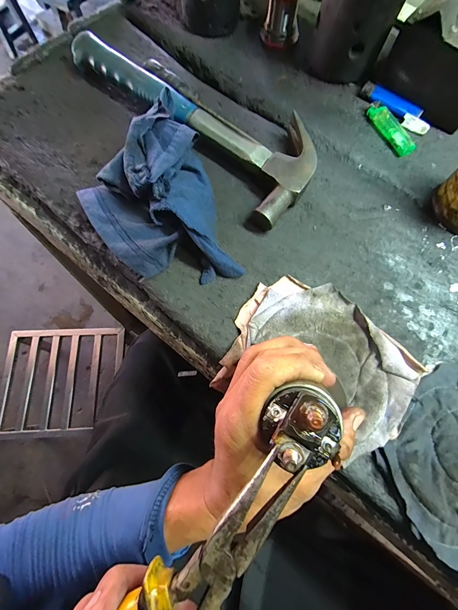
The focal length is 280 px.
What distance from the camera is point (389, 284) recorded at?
29.5 cm

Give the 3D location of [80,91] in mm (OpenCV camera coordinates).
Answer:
(-193, -277, 367)

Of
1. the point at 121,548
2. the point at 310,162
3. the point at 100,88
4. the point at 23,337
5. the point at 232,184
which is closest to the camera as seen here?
the point at 121,548

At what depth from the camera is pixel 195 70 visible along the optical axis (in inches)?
16.16

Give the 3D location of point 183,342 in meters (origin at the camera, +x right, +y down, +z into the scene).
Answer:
(-0.048, 0.040, 0.297)

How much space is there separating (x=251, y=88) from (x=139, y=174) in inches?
9.47

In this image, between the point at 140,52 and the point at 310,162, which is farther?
the point at 140,52

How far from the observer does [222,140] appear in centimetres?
32.0

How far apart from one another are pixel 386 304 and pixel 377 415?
4.42 inches

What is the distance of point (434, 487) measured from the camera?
226 mm

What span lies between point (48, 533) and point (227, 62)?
1.883ft

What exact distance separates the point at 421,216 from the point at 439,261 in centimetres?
5.7

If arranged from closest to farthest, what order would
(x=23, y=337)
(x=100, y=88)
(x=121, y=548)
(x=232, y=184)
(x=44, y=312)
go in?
(x=121, y=548) < (x=232, y=184) < (x=100, y=88) < (x=23, y=337) < (x=44, y=312)

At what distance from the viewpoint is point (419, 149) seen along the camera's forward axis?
34.7 cm

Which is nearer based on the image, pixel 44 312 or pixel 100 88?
pixel 100 88

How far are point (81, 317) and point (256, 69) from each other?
105.5 cm

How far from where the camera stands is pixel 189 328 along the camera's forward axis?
27.6cm

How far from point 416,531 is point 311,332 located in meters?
0.169

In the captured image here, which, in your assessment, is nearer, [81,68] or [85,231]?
[85,231]

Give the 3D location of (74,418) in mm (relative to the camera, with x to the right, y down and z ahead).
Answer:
(-537, 395, 987)

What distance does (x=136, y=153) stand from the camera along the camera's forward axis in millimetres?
275

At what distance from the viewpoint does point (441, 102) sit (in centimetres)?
34.0

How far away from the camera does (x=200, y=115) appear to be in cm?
32.6
